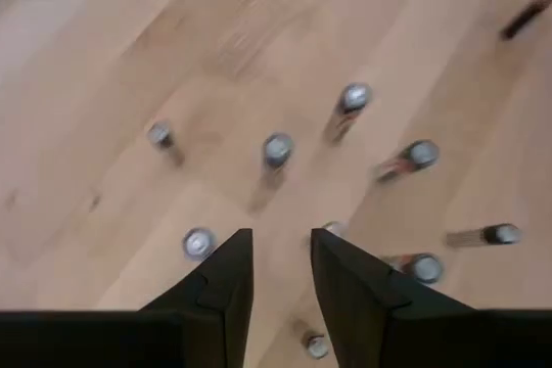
Tell me which way, left or right, the TCP should go for the silvery cylindrical battery @ (356, 93).
1. left
2. right
2

hand lined up w/ the small dark-and-silver cylindrical battery @ (501, 234) to within 5 cm?
1. Yes
2. No
2

How far ahead along the tool axis is the small dark-and-silver cylindrical battery @ (501, 234) from the TCP?
1. 2 cm
2. 3 cm
3. 5 cm
4. 8 cm
3

How far is the silvery cylindrical battery @ (356, 93) from the tool's pointing line, up or down, in the wrist camera image?
1. up 4 cm
2. down 4 cm
1

Along the approach direction, how far must the gripper still advance to reach the silvery cylindrical battery @ (356, 93)?
1. 21 cm
2. 34 cm
3. 8 cm
4. 13 cm
3

